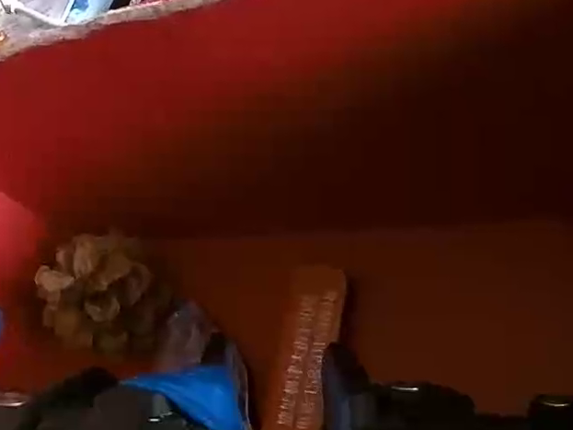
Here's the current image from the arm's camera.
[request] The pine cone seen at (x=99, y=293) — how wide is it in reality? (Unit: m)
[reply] Best guess: 0.053 m.
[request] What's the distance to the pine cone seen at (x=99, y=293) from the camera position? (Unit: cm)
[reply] Roughly 24.7 cm.
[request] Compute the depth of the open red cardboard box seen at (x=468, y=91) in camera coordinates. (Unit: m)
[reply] It's about 0.150 m away.
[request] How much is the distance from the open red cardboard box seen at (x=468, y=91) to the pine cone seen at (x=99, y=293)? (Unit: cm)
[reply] It comes to 15.9 cm.
